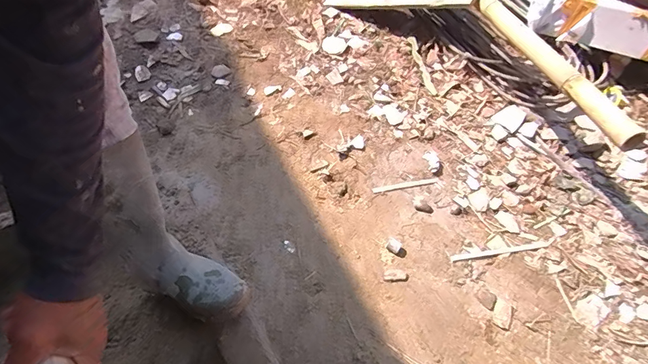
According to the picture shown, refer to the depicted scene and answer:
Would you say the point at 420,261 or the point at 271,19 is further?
the point at 271,19

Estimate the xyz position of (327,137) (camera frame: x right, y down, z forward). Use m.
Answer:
(0.011, -0.137, 1.209)

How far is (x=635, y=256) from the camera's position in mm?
1025

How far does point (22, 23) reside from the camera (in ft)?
0.90

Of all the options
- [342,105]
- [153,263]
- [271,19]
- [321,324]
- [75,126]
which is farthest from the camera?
[271,19]

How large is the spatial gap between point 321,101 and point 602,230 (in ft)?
2.94

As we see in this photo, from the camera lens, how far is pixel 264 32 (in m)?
1.51

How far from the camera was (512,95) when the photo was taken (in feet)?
4.42

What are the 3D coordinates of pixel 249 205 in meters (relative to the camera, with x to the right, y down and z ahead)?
(-0.199, 0.064, 1.049)

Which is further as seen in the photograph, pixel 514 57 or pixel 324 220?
pixel 514 57

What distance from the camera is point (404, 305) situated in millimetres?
921

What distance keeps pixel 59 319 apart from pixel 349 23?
1.45 meters

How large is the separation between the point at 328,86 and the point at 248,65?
0.31m

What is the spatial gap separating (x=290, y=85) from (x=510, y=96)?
2.492 ft

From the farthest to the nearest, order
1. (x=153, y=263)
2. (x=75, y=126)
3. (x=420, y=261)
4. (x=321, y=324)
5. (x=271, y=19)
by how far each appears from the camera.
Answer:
(x=271, y=19) > (x=420, y=261) > (x=321, y=324) > (x=153, y=263) > (x=75, y=126)

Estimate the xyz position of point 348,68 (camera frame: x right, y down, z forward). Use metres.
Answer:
(0.088, -0.407, 1.403)

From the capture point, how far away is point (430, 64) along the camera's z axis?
1.43 meters

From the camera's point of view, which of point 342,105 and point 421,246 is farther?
point 342,105

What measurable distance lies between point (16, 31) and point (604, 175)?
1.42 meters

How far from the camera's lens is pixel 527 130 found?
1.25 metres

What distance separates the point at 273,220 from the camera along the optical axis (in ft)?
3.36

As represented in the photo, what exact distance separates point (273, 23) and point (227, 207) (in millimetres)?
869

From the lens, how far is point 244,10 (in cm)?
159.6
